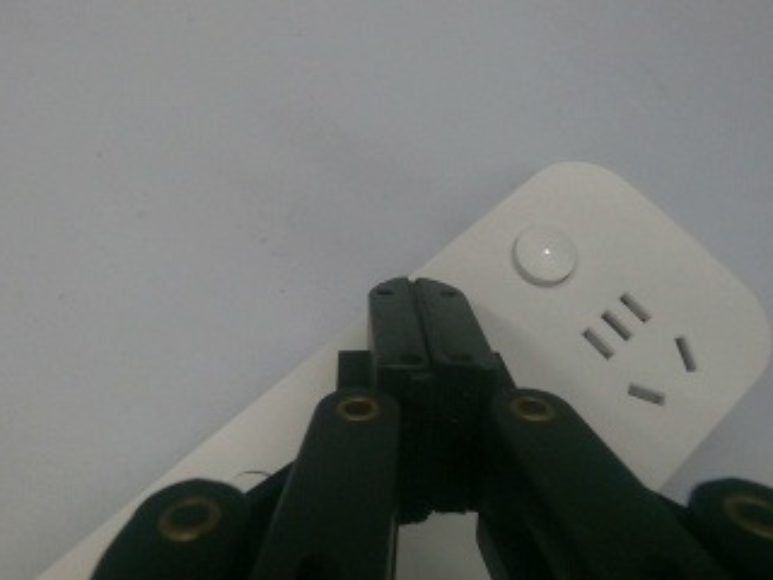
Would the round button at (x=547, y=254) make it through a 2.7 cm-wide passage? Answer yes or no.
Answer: Yes
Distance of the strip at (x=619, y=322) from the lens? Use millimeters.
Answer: 116 mm
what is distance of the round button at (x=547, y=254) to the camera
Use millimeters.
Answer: 120 mm
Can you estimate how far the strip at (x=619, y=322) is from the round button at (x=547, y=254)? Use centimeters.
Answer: 2.2 cm
